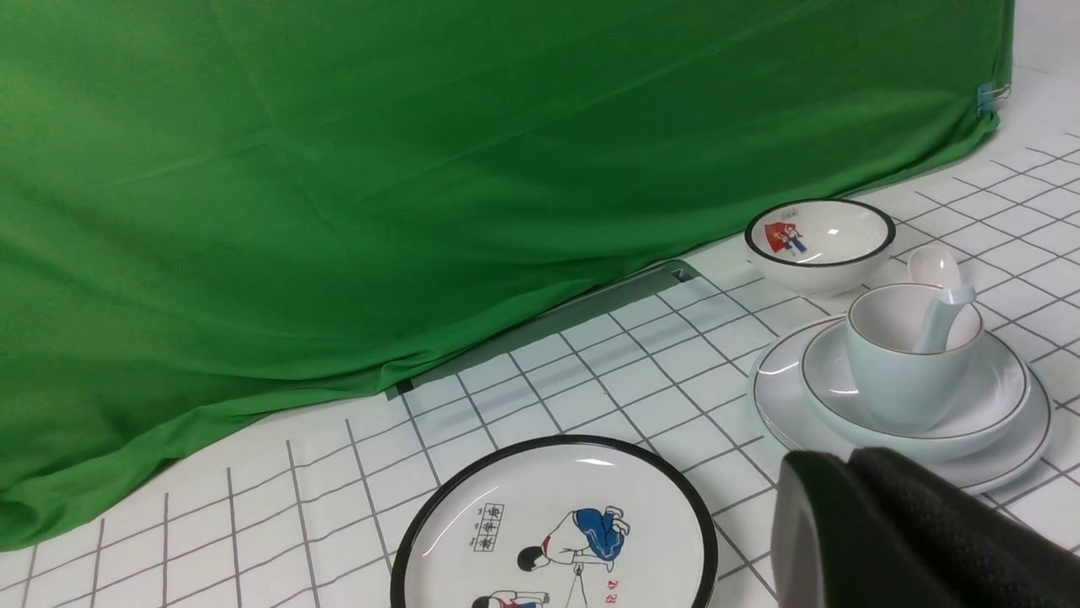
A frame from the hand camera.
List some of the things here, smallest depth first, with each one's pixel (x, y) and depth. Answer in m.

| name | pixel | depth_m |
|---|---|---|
| light blue cup | [906, 391] | 0.439 |
| white bowl with black rim | [997, 384] | 0.456 |
| white plate with black rim | [558, 521] | 0.474 |
| white plate with black rim | [775, 397] | 0.519 |
| green cloth | [218, 217] | 0.547 |
| ceramic spoon | [931, 264] | 0.596 |
| white bowl with black rim | [809, 247] | 0.649 |

